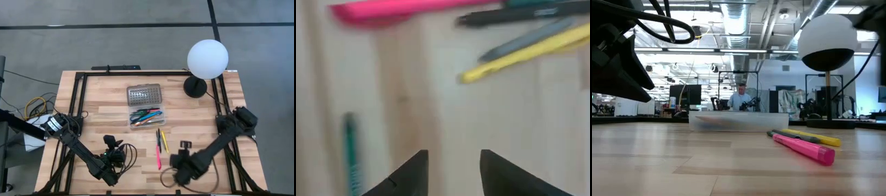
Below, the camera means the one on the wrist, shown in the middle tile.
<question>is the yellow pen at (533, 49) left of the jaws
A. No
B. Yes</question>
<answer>A. No</answer>
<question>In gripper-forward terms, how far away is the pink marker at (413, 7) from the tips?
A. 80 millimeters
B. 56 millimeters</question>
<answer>A. 80 millimeters</answer>
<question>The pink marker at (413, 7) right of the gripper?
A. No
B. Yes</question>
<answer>A. No</answer>
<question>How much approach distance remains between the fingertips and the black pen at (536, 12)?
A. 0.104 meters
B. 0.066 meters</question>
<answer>A. 0.104 meters</answer>
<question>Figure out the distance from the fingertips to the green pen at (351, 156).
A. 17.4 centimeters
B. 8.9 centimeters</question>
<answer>B. 8.9 centimeters</answer>
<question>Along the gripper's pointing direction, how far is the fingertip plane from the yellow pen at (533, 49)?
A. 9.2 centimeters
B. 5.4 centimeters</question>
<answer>A. 9.2 centimeters</answer>
